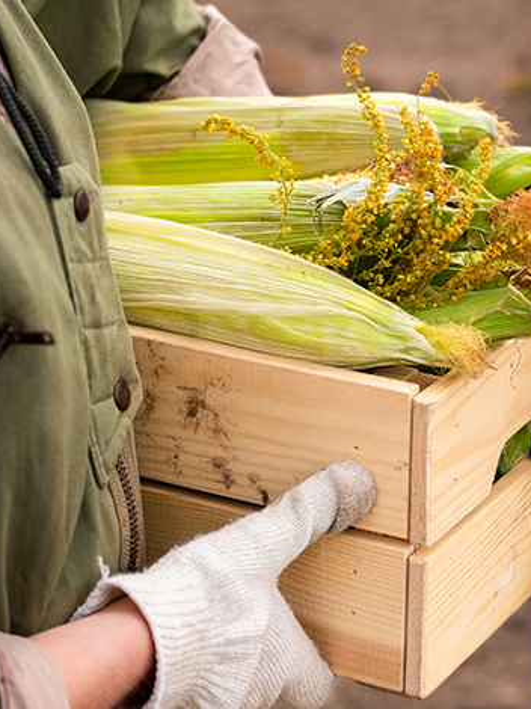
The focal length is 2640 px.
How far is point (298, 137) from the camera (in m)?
1.50
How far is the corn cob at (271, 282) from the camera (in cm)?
133.5
